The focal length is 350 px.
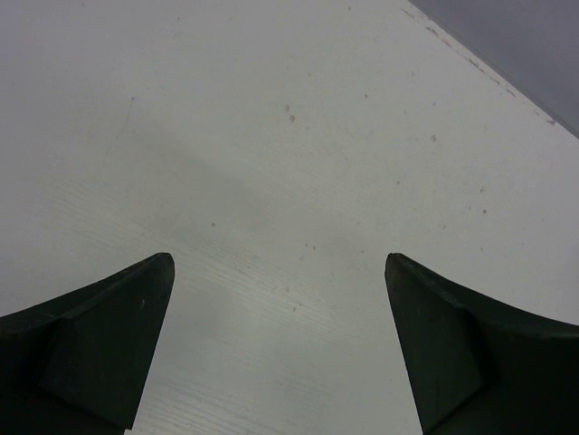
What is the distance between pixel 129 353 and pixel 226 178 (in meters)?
0.210

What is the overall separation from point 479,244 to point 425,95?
19.1cm

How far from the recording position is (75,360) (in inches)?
3.62

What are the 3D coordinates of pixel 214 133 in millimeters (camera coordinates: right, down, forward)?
(-72, -78, 315)

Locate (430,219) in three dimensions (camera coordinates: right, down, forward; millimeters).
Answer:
(152, -1, 396)

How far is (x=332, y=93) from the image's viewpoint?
0.375 meters

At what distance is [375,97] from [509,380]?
38.3 centimetres

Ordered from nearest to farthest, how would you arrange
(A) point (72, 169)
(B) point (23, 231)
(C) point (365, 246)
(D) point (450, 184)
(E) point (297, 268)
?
1. (B) point (23, 231)
2. (A) point (72, 169)
3. (E) point (297, 268)
4. (C) point (365, 246)
5. (D) point (450, 184)

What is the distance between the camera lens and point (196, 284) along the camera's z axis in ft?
0.933

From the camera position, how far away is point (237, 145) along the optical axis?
1.055 feet

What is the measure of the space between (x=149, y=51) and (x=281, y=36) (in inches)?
5.28

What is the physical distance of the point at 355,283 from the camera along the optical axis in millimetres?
342

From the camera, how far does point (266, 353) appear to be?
295mm

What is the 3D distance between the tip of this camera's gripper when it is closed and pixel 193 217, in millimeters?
167

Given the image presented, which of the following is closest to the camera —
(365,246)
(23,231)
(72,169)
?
(23,231)

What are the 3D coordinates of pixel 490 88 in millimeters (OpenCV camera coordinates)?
(271, -183, 484)

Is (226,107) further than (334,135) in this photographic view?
No

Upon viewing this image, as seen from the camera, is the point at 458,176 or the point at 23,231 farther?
the point at 458,176

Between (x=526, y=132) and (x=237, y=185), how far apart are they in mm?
433

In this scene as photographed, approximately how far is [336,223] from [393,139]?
12.9 centimetres

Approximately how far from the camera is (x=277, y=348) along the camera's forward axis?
0.983ft

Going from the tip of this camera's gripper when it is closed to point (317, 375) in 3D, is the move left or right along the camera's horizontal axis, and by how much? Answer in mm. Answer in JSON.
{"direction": "right", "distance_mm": 27}

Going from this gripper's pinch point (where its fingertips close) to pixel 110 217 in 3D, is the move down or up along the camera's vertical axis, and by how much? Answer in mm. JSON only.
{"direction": "up", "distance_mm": 27}

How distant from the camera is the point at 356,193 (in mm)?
363

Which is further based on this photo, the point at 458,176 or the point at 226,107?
the point at 458,176

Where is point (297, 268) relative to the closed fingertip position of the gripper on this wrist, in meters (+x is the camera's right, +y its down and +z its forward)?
(0.010, 0.019, 0.173)

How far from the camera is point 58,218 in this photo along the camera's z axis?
0.255 metres
